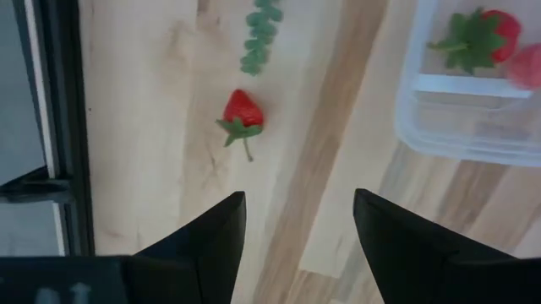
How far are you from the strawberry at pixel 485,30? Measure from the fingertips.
About 15.6 cm from the strawberry at pixel 485,30.
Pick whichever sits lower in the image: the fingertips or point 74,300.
In the image, point 74,300 appears lower than the fingertips.
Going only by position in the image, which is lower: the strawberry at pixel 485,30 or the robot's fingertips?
The robot's fingertips are lower in the image.
